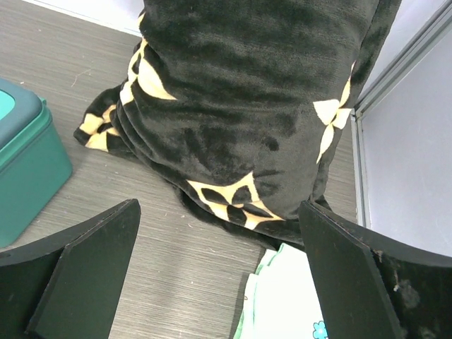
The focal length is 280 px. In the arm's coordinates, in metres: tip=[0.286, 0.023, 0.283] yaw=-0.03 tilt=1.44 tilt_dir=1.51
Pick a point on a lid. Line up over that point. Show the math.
Lid: at (21, 105)
Going straight down, the gripper lands at: (178, 290)
Offset right in the picture: about -0.188 m
Offset up in the picture: about 0.147 m
Picture right, in the arm's axes = (cos(yaw), sin(yaw)) = (cos(-0.03), sin(-0.03)) = (1.000, -0.030)
Picture up, in the arm's axes = (-sin(yaw), cos(yaw)) = (0.030, 1.000)
Move = offset right * picture right + offset up * picture up = -0.188 * (1.000, -0.030) + 0.147 * (0.030, 1.000) = (-0.184, 0.153) m
Goal = tip + move = (0.286, 0.023) + (-0.184, 0.153) = (0.102, 0.176) m
Distance to move = sqrt((-0.184)^2 + 0.153^2) = 0.239 m
Lined up to begin with (within 0.02 m)? 0.239 >= 0.02, so no
